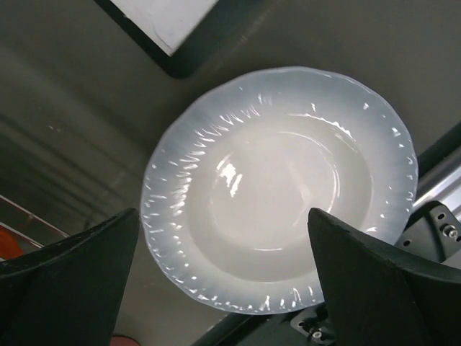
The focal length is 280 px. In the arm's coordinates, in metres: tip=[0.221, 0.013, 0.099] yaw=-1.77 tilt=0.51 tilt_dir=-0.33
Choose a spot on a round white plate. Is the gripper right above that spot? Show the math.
Round white plate: pixel (279, 143)
Where the gripper would land: (217, 165)
Gap right in the image ≈ 0.049 m
Gap up in the image ≈ 0.015 m
Image right, in the arm's axes = (cos(yaw), sin(yaw)) = (cos(-1.77), sin(-1.77)) = (-0.198, -0.980)
Image up, in the arm's axes = (-sin(yaw), cos(yaw)) = (0.980, -0.198)
Move = gap right × image right + gap up × image up = 0.049 × (-0.198, -0.980) + 0.015 × (0.980, -0.198) = (0.005, -0.051) m
Target = tip + move = (0.221, 0.013) + (0.005, -0.051) = (0.226, -0.038) m
Distance to move = √(0.005² + (-0.051)²) = 0.051 m
Lined up (within 0.02 m)? 0.051 ≥ 0.02, so no
